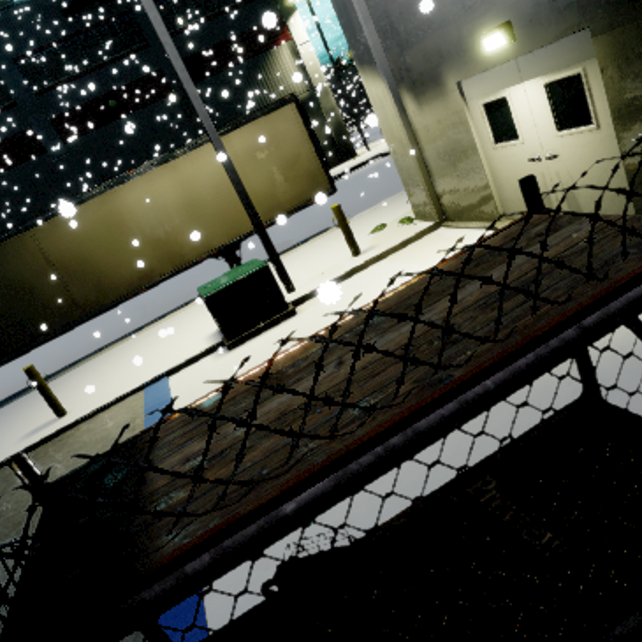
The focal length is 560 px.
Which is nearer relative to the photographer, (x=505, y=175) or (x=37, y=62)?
(x=505, y=175)

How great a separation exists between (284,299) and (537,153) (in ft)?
16.5

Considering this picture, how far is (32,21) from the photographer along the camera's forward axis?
30.0 meters

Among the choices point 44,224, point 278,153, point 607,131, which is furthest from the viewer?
point 278,153

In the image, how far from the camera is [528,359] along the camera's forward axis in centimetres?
142

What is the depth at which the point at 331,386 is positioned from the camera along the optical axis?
6.34ft

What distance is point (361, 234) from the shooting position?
1424 centimetres

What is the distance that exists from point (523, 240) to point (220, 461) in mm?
1561

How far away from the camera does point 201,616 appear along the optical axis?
14.1 ft

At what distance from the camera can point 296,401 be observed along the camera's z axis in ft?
6.37

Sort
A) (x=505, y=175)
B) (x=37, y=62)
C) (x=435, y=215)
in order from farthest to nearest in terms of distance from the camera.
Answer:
(x=37, y=62) > (x=435, y=215) > (x=505, y=175)

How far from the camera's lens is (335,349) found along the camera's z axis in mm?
2234

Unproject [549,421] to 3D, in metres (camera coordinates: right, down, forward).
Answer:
(1.21, 0.54, 2.93)

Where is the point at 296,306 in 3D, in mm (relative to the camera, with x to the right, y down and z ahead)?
(-483, -242, 11391)

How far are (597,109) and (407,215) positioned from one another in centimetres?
681

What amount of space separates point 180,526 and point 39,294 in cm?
1475

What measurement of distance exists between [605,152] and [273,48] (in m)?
32.2

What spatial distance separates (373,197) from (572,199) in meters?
12.6

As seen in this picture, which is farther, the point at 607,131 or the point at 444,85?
the point at 444,85

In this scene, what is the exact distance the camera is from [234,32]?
34.7 meters

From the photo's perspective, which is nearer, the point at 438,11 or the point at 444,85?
the point at 438,11

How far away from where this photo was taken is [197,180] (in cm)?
1524

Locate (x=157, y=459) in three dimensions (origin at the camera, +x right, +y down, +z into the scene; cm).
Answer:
(-59, 51, 202)
